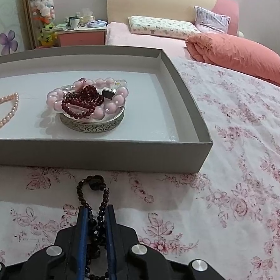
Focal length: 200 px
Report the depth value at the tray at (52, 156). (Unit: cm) Roughly 13.0 cm.
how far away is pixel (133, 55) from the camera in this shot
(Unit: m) About 0.282 m from the camera.
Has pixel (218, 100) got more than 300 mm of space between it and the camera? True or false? False
